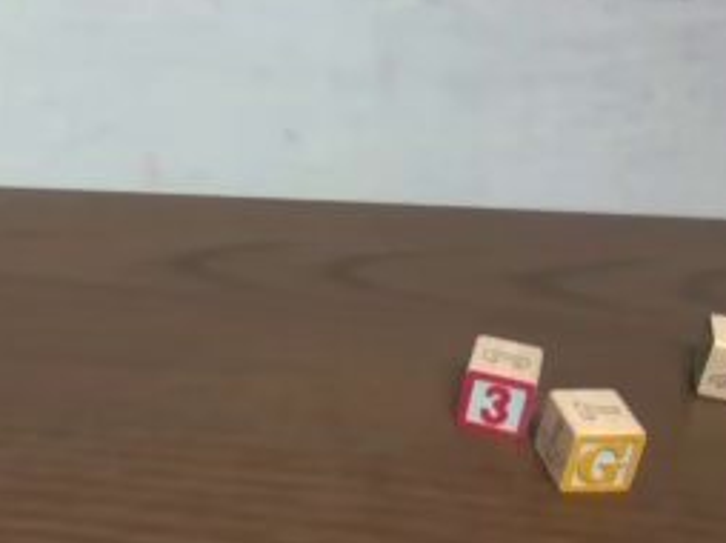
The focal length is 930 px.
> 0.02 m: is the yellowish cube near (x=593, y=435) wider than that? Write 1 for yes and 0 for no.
1
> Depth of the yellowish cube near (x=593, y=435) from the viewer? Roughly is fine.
36 cm
